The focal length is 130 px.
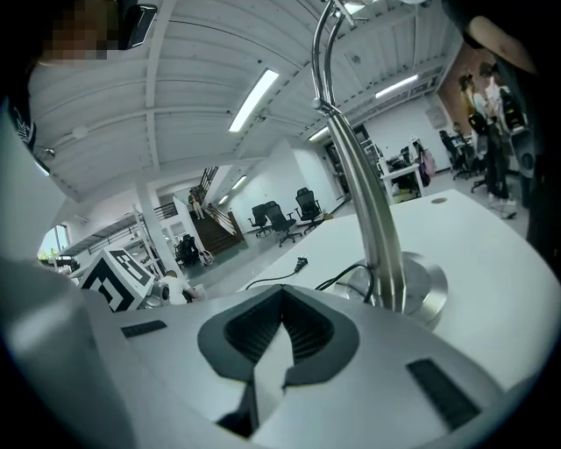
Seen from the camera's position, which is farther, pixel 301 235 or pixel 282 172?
pixel 282 172

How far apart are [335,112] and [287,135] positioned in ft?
13.608

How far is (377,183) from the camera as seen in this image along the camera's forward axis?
11.0 cm

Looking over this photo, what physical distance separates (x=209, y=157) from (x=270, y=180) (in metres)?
2.080

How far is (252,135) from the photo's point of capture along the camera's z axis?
265.9cm

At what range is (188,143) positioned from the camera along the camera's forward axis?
2061 millimetres

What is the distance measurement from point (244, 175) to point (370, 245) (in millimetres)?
5213

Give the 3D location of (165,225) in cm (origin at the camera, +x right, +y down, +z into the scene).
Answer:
(-494.4, 19.6, 449.1)

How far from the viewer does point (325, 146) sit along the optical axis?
482.1 centimetres

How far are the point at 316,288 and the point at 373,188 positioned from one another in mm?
202

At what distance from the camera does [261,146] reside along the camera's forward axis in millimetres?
3591

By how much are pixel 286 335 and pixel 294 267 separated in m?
0.196

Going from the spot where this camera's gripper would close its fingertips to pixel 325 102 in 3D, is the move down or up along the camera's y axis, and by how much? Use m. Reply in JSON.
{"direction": "up", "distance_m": 0.176}

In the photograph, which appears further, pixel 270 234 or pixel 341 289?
pixel 270 234

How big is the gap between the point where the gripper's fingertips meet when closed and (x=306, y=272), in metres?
0.215

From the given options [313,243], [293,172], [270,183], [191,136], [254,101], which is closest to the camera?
[313,243]

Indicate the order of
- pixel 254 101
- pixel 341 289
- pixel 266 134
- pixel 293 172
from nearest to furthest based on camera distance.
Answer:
pixel 341 289, pixel 254 101, pixel 266 134, pixel 293 172

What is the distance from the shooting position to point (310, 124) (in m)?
3.347

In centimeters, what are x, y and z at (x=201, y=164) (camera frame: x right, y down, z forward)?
(-191.1, -132.9, 267.7)

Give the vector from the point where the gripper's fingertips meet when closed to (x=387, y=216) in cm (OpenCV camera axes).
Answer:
(11.1, -5.8, 0.5)

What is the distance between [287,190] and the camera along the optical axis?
161.49 inches

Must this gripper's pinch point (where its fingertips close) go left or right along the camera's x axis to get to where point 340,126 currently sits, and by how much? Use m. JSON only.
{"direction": "right", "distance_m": 0.064}

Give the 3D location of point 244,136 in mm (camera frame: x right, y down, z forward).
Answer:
(-906, -2032, 2793)

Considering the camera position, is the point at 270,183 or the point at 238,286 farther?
the point at 270,183

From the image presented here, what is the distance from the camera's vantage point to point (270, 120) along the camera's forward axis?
2521 mm

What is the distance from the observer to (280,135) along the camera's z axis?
3370 mm

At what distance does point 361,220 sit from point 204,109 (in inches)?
102.55
